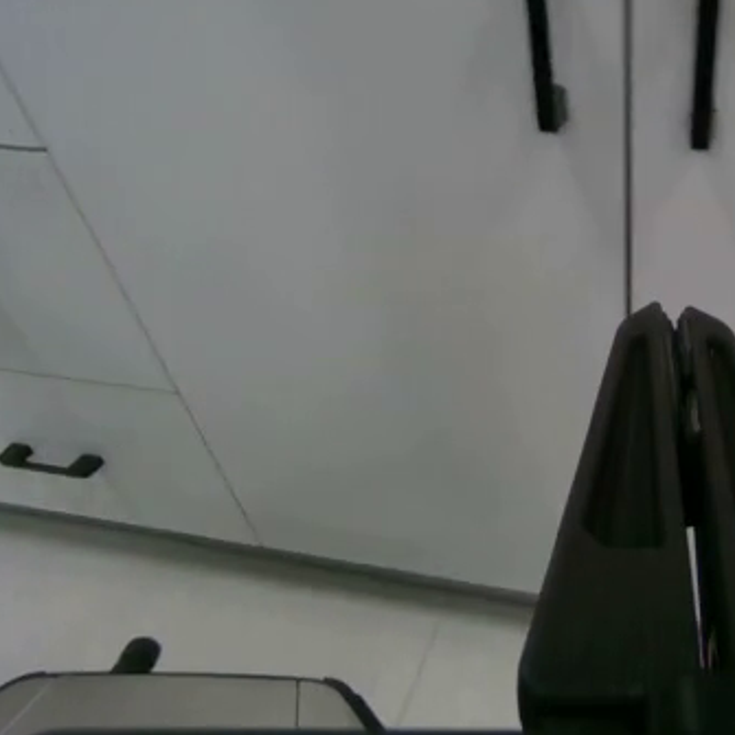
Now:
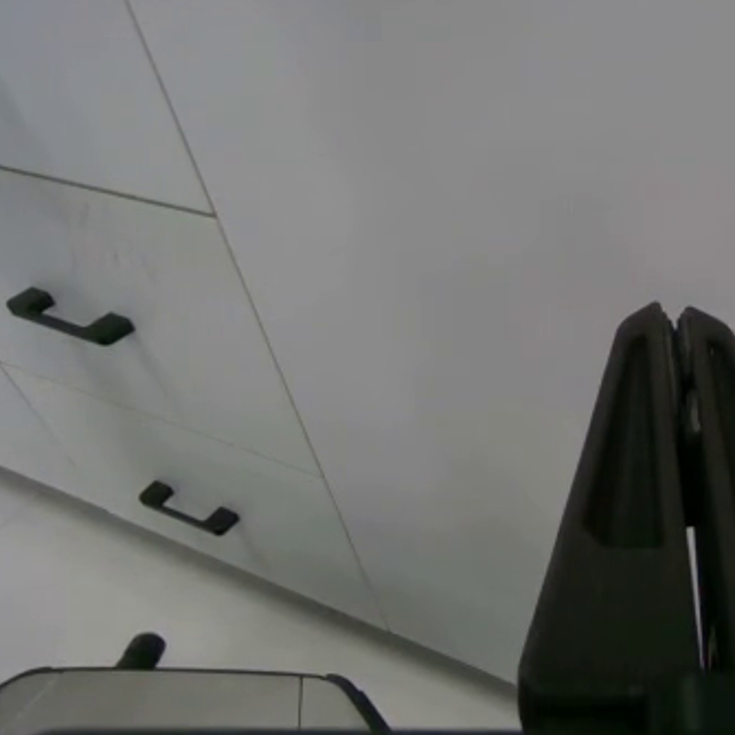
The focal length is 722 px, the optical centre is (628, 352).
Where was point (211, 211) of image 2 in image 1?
[41, 145]
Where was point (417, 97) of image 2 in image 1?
[191, 24]
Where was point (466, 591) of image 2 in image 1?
[318, 483]
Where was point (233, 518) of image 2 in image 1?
[98, 462]
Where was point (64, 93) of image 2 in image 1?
out of view
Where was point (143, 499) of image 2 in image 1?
[2, 460]
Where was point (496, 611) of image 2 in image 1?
[347, 496]
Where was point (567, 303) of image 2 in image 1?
[336, 181]
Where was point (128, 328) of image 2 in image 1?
out of view
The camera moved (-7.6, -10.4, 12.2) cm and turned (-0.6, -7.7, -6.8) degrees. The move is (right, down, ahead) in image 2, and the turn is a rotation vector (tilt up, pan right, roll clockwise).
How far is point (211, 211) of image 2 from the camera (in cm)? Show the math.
Match in image 1: (41, 145)
Lens distortion: too large to triangulate
Depth: about 38.6 cm
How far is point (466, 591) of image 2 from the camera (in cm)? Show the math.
Match in image 1: (318, 483)
Lens distortion: small
Without the rotation = (318, 483) rotated by (0.6, 7.7, 6.8) degrees = (415, 439)
Disparity in y = 439 - 591 = -152 px
Pixels from centre = 439 - 352 = 87 px
Depth = (focal length * move down - pixels from centre * move ahead) / disparity = (722 * (-10.4) - 87 * 12.2) / (-152) = (-7508.8 - 1061.4) / (-152) = -8570.2 / (-152) = 56.4 cm
